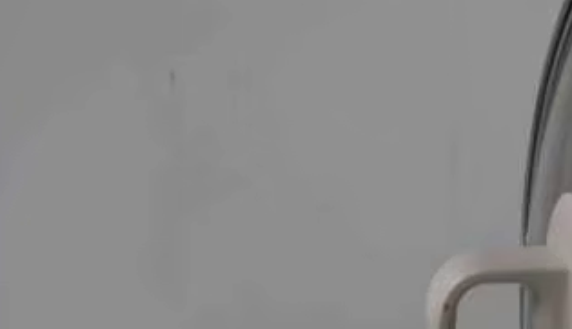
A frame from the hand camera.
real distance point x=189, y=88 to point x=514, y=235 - 28.5 cm
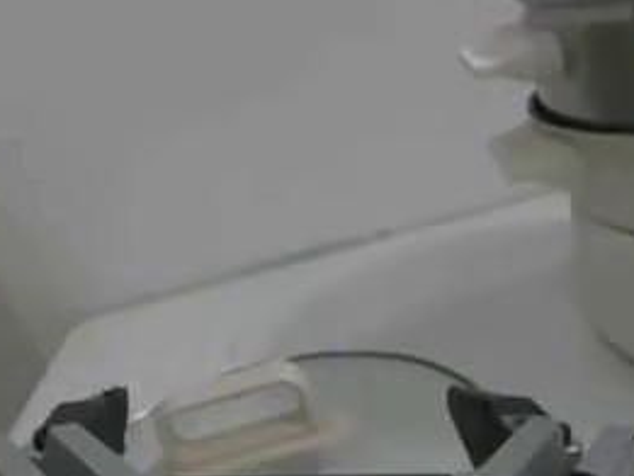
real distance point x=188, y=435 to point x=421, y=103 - 41.7 cm
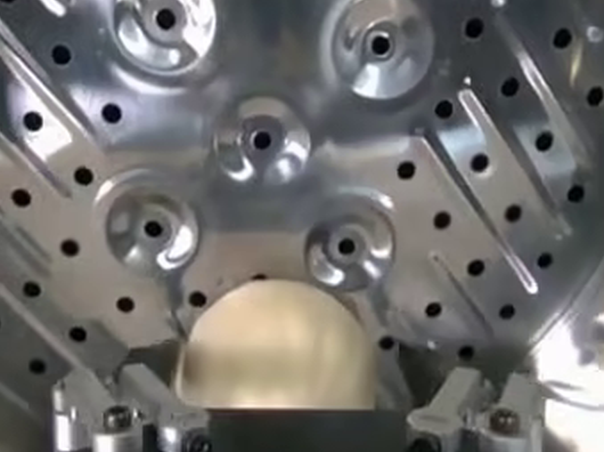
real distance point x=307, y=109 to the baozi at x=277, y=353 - 9.5 cm
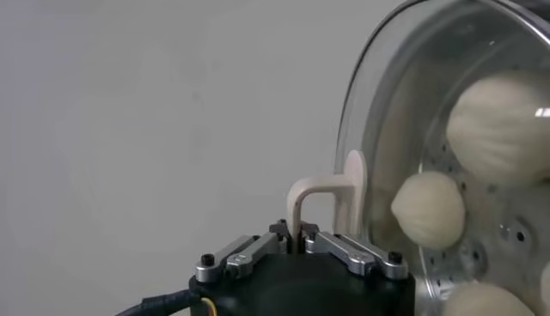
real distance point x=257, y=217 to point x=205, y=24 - 34.2 cm
